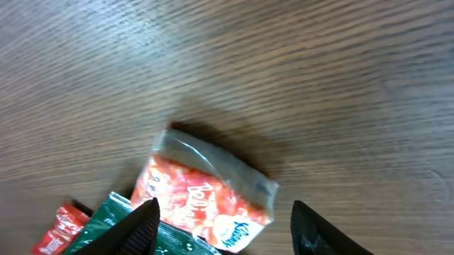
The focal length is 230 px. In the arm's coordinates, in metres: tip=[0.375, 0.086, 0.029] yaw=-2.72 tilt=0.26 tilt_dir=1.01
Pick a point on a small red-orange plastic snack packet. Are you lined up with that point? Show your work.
Small red-orange plastic snack packet: at (209, 195)
Spot straight below the gripper: (236, 167)
Gap right in the image ≈ -0.011 m
Gap up in the image ≈ -0.009 m
Image right, in the arm's axes = (cos(yaw), sin(yaw)) = (cos(-2.72), sin(-2.72)) = (-0.912, -0.409)
Image up, in the arm's axes = (-sin(yaw), cos(yaw)) = (0.409, -0.912)
Move = gap right · image right + gap up · image up = -0.011 · (-0.912, -0.409) + (-0.009) · (0.409, -0.912) = (0.006, 0.013) m
New position = tip + move = (0.375, 0.086) + (0.006, 0.013) = (0.381, 0.099) m
Length of the move = √(0.006² + 0.013²) = 0.014 m
Lined up (within 0.02 m)? 0.014 < 0.02, so yes
